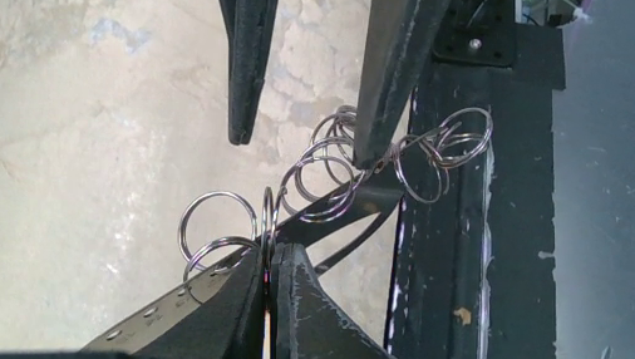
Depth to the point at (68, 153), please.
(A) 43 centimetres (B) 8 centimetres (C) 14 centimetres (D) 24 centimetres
A
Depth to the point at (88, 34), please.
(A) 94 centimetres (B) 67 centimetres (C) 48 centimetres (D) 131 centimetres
C
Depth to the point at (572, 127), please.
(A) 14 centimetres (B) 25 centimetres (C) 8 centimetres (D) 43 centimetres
D
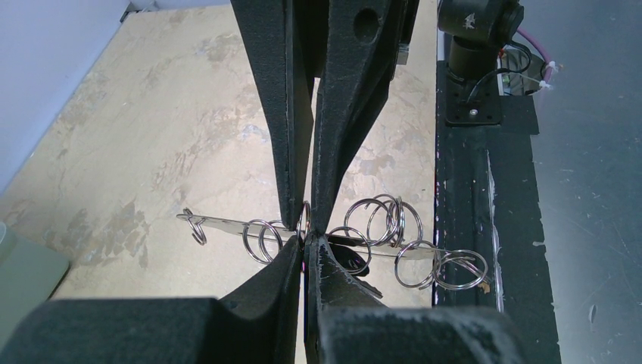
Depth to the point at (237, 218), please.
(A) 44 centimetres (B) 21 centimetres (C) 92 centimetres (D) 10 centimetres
A
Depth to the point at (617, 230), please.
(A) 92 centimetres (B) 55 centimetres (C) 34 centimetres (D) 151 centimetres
C
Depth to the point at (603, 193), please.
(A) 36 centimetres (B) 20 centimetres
A
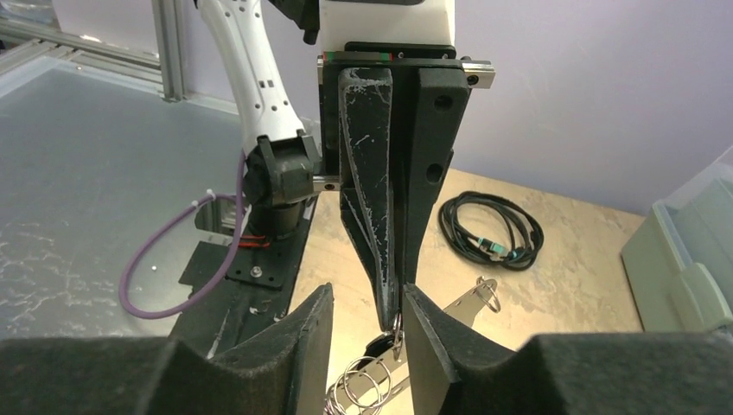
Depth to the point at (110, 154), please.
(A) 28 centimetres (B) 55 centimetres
B
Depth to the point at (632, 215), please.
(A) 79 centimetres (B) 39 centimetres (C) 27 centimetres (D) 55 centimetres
A
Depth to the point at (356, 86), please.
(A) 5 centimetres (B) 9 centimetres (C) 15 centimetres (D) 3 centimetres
C
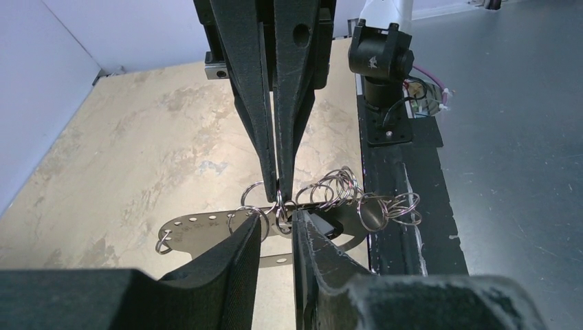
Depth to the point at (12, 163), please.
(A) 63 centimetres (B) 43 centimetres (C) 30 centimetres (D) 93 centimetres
A
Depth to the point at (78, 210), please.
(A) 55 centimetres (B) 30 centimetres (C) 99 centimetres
A
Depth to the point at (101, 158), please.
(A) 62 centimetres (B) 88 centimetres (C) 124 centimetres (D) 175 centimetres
A
